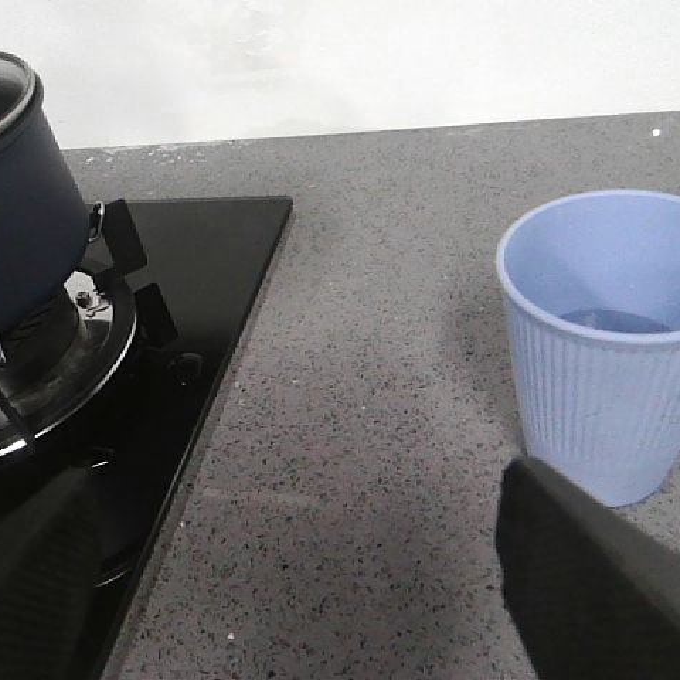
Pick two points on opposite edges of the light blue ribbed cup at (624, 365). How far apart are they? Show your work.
Actual size ≈ 12.1 cm
Opposite edges: (624, 190), (624, 503)
Size in pixels = 503 − 190 = 313 px
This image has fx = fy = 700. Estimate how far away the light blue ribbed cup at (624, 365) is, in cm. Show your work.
Depth = focal length × actual size ÷ size in pixels = 700 × 12.1 ÷ 313 = 27.1 cm
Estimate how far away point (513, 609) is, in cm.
10.8
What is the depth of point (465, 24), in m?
0.491
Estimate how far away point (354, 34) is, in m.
0.510
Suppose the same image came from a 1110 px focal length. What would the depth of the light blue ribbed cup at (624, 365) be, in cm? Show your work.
Depth = focal length × actual size ÷ size in pixels = 1110 × 12.1 ÷ 313 = 42.9 cm
